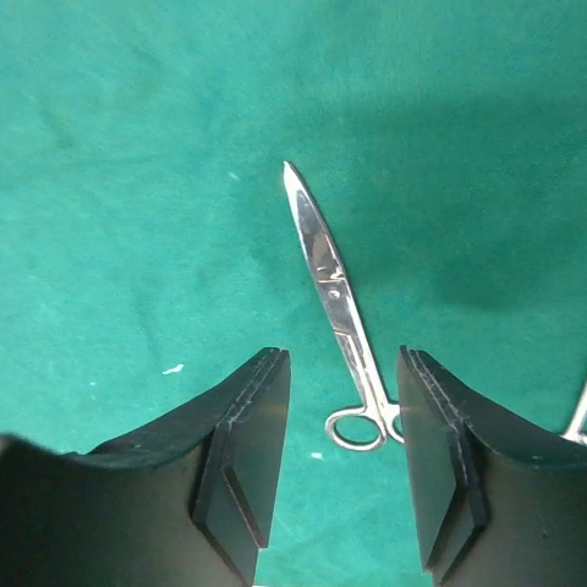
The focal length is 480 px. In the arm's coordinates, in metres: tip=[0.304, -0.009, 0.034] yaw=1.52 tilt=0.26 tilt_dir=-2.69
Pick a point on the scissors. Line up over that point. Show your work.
Scissors: at (325, 265)
Where the gripper would land: (344, 302)
Offset right in the image: about -0.006 m
Offset up in the image: about 0.015 m
Image right, in the arm's axes = (cos(yaw), sin(yaw)) = (cos(1.52), sin(1.52)) = (0.051, 0.999)
Image up, in the arm's axes = (-sin(yaw), cos(yaw)) = (-0.999, 0.051)
Move = offset right * image right + offset up * image up = -0.006 * (0.051, 0.999) + 0.015 * (-0.999, 0.051) = (-0.015, -0.005) m
Target = tip + move = (0.304, -0.009) + (-0.015, -0.005) = (0.289, -0.014) m
Length of the move = sqrt((-0.015)^2 + (-0.005)^2) = 0.016 m
Already lined up (within 0.02 m)? 0.016 < 0.02, so yes
